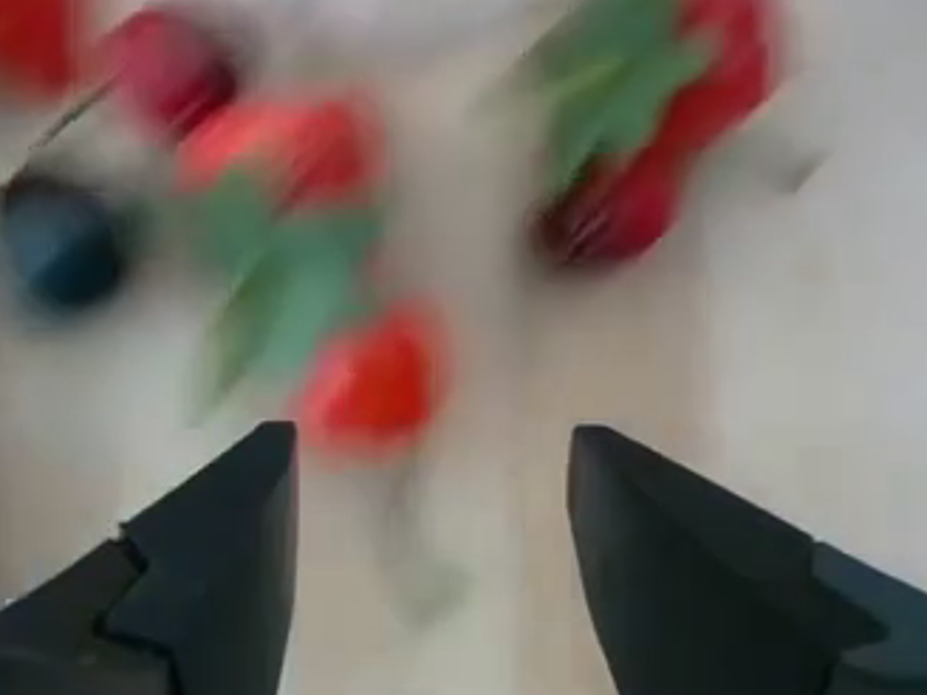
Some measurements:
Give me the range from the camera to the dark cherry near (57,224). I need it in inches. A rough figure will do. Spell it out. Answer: five inches
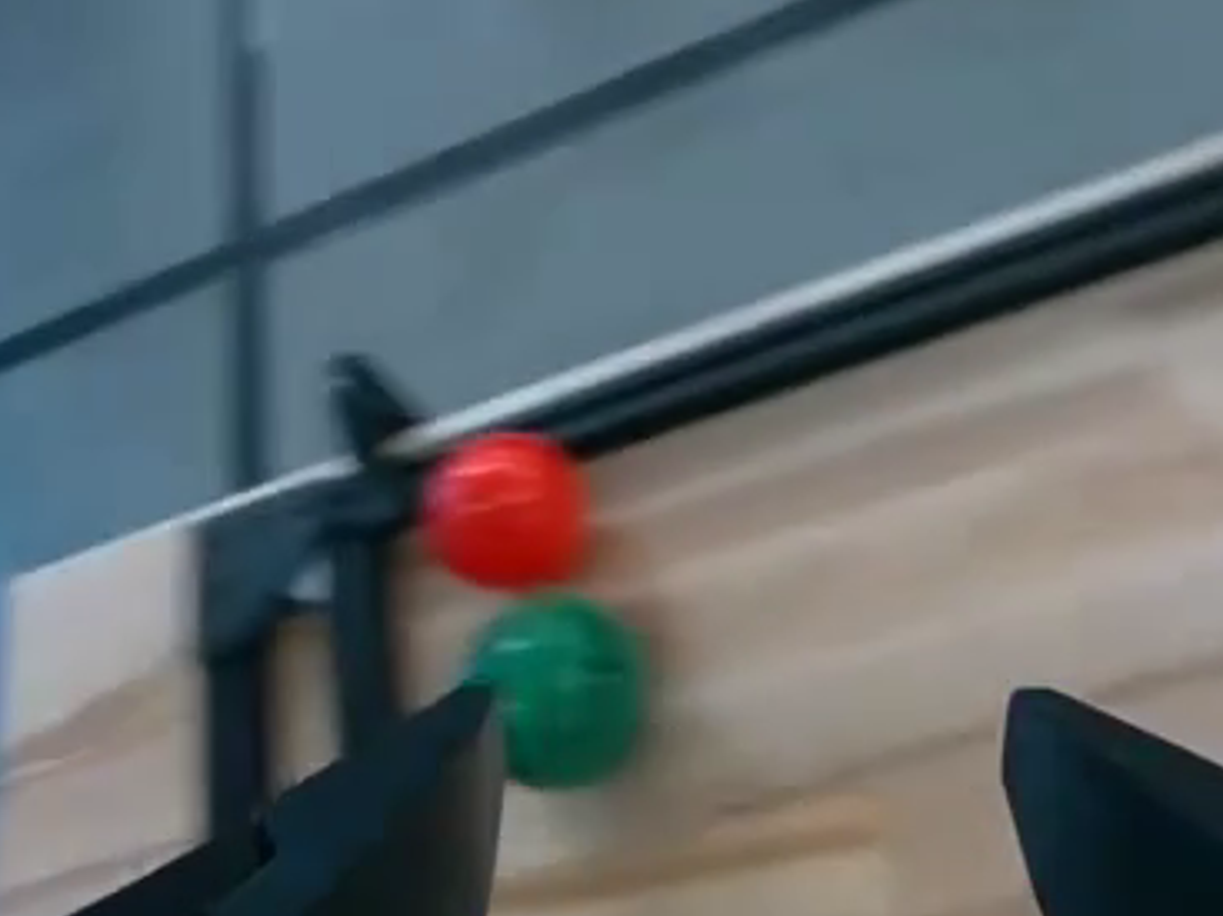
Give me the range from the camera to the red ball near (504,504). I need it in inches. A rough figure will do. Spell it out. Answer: fourteen inches
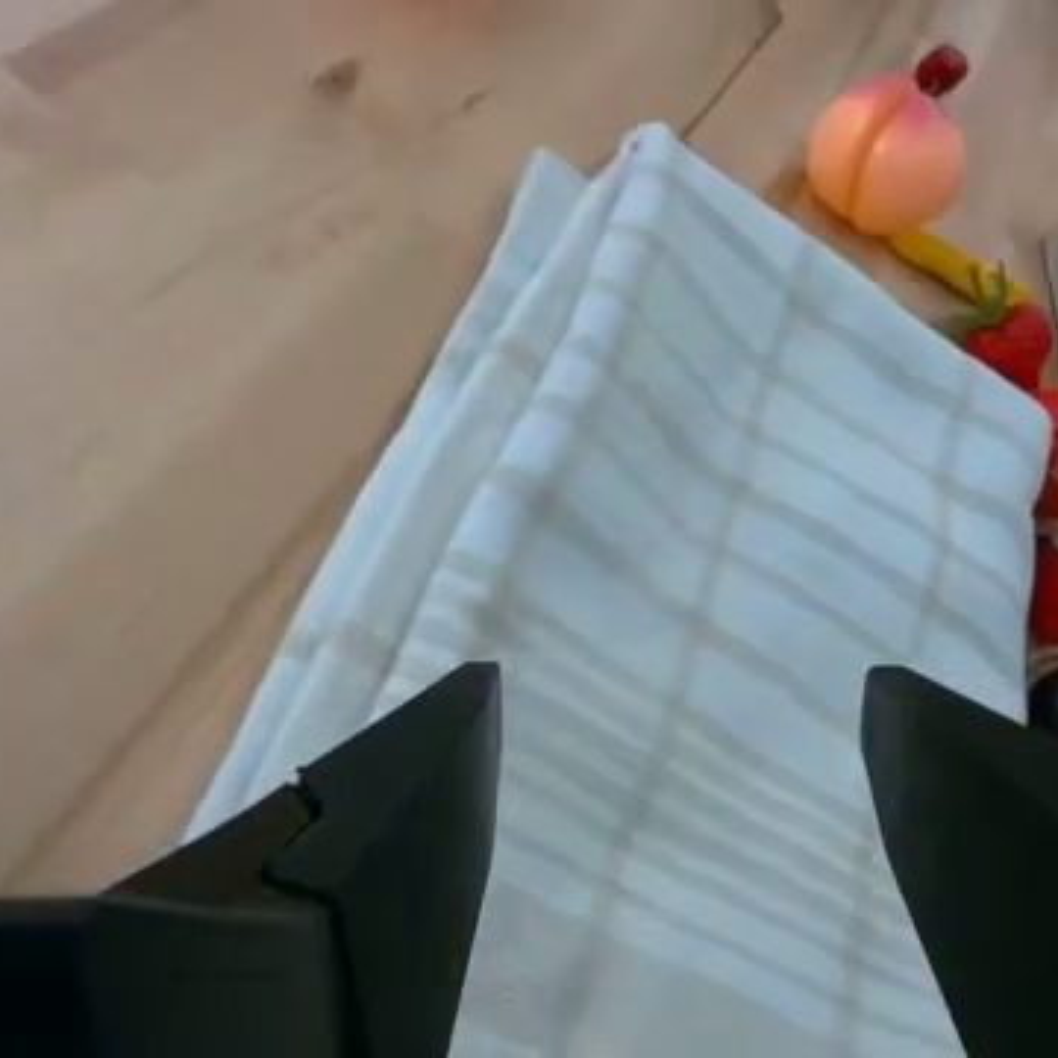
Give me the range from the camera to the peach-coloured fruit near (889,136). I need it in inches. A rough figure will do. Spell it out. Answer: thirteen inches
